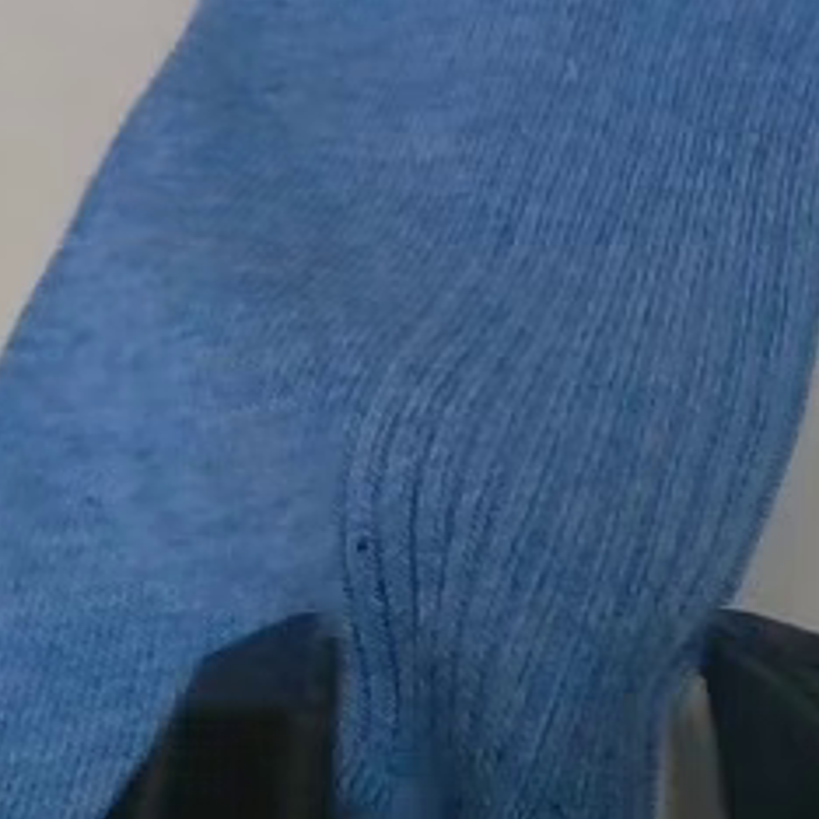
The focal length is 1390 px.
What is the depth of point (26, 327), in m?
0.12
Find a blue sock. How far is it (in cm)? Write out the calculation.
Position in the image: (418, 334)
Opposite edges: (18, 330), (743, 559)
Apparent size = √((743 − 18)² + (559 − 330)²) = 760 px
True size ≈ 6.5 cm
Distance from the camera = focal length × true size / apparent size = 1390 × 6.5 / 760 = 11.9 cm
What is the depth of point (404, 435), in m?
0.11
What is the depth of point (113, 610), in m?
0.11
